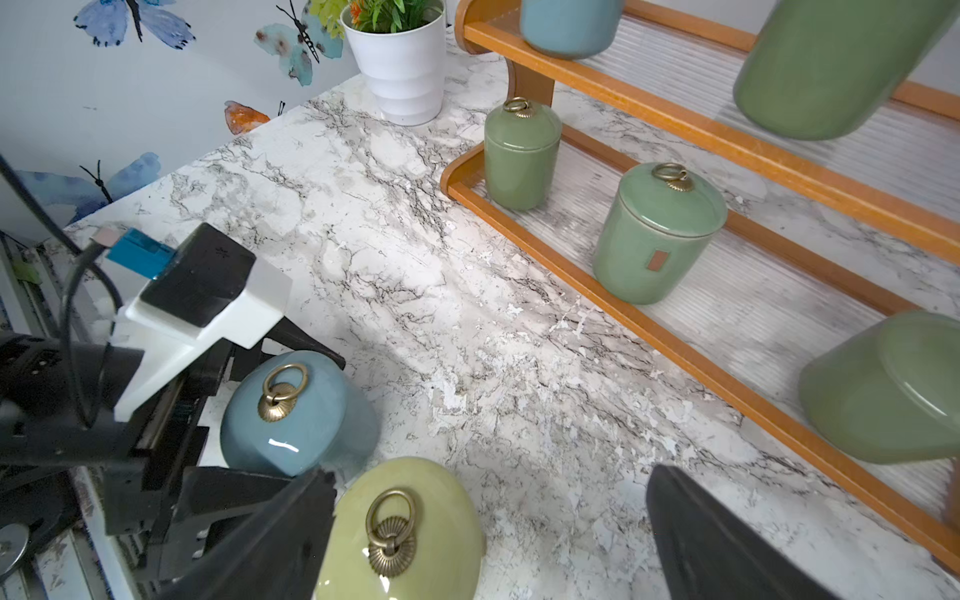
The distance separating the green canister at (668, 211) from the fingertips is 224mm.
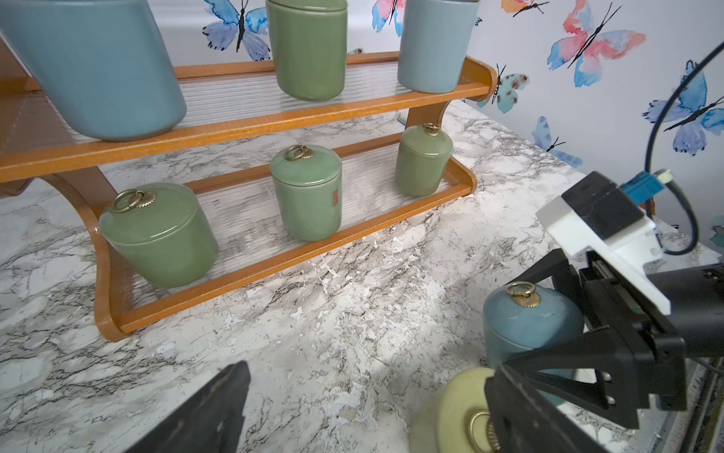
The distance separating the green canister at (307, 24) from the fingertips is 254mm.
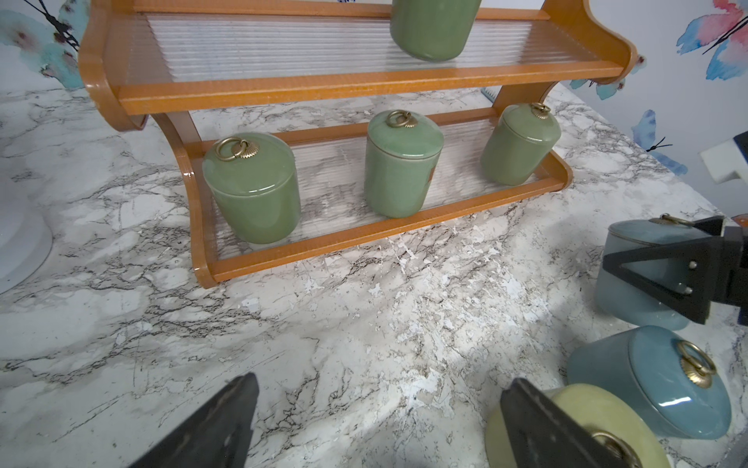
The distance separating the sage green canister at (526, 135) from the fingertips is 328mm.
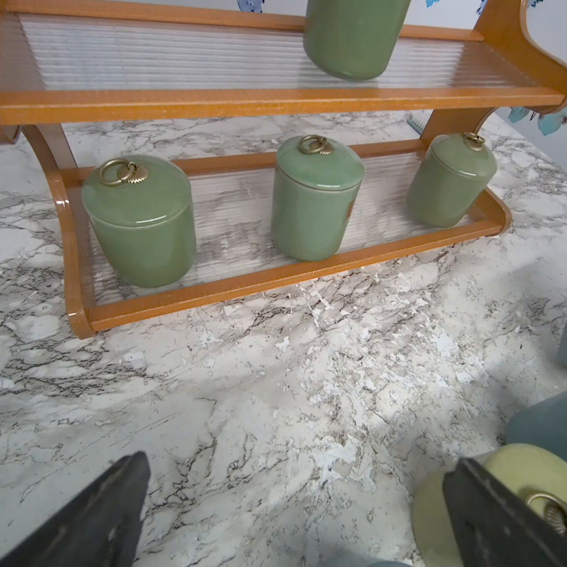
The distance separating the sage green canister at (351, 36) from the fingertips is 266mm.
